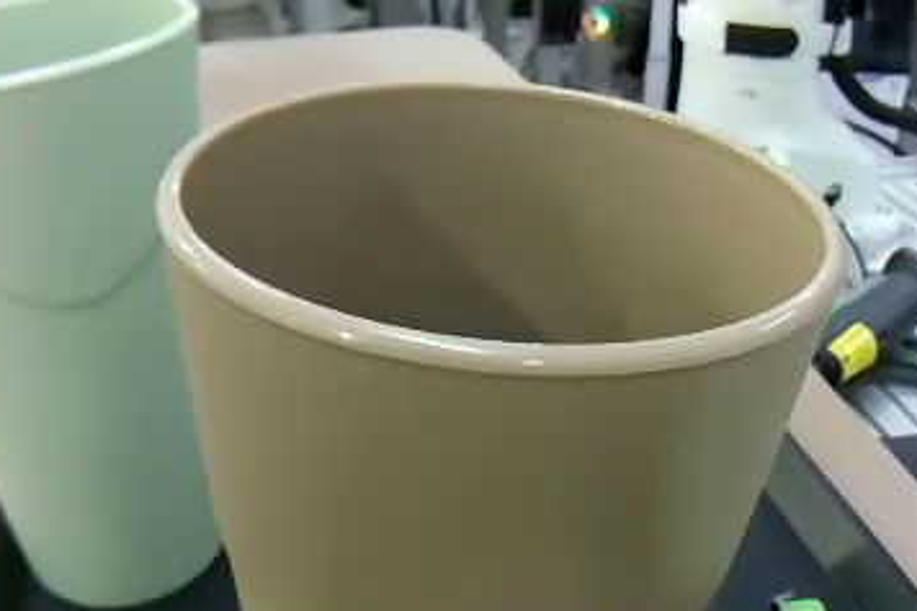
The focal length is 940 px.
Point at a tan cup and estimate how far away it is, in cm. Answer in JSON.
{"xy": [508, 552], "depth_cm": 9.0}
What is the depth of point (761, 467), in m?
0.103
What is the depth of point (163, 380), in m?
0.217
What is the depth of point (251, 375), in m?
0.084
